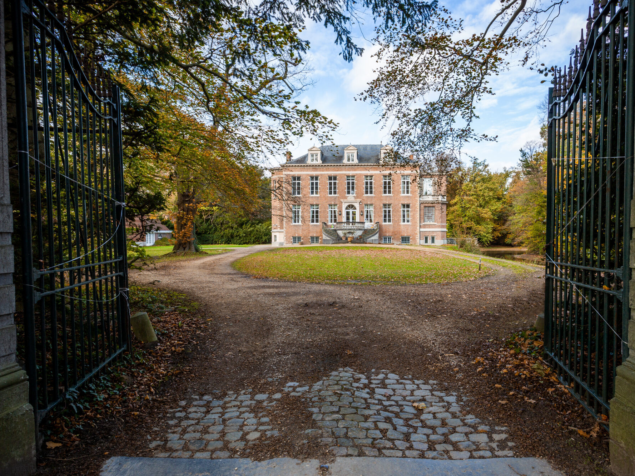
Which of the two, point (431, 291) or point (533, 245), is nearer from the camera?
point (431, 291)

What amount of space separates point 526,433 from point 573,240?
68.9 inches

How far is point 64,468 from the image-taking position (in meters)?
2.37

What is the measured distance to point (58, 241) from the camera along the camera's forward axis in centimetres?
275

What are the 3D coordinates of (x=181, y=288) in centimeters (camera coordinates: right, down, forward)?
(-360, 135, 940)

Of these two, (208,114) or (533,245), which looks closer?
(208,114)

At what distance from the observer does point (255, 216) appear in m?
27.0

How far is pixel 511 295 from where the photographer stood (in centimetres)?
804

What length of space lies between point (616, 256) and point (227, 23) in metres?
5.97

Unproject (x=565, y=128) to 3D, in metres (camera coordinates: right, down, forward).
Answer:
(2.60, -1.14, 3.57)

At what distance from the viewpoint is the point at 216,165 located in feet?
40.2

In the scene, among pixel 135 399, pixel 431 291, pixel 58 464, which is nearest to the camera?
pixel 58 464

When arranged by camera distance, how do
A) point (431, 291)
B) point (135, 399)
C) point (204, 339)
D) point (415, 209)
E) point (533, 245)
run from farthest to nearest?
point (415, 209), point (533, 245), point (431, 291), point (204, 339), point (135, 399)

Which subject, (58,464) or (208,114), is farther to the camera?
(208,114)

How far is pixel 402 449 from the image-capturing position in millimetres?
2525

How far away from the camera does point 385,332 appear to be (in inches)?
214

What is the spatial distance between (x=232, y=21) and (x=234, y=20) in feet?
0.96

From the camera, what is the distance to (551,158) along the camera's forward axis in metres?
3.75

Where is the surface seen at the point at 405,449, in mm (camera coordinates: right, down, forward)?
(639, 1538, 2521)

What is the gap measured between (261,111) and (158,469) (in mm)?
6194

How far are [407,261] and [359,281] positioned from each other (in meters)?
6.07

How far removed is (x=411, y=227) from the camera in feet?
112

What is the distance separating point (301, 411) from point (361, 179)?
32289mm
